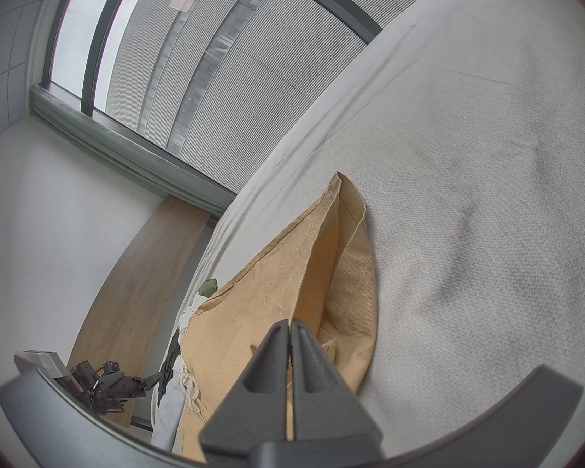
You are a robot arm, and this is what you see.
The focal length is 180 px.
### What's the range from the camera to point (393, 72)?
0.229 metres

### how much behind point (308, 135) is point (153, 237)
0.584 metres

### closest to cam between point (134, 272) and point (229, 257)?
point (229, 257)

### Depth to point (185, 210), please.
1.290 metres

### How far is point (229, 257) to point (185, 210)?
1.043 metres

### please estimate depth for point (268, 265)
0.254 metres

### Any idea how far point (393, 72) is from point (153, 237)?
1.416 metres

